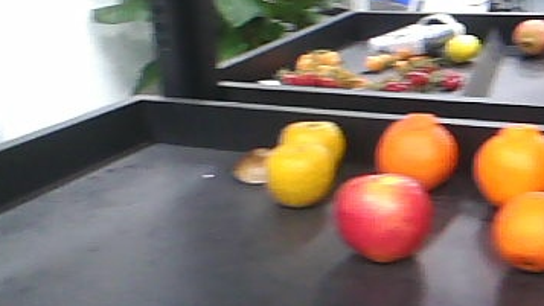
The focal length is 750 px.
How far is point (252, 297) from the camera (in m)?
0.71
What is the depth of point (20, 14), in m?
2.57
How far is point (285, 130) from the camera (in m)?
1.00
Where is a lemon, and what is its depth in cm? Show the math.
Position in the image: (299, 165)
Endpoints: (268, 173), (334, 173)
Apparent size = 334 - 268 = 66 px
Physical size ≈ 8.0 cm
Depth = focal length × physical size / apparent size = 750 × 8.0 / 66 = 90.9 cm
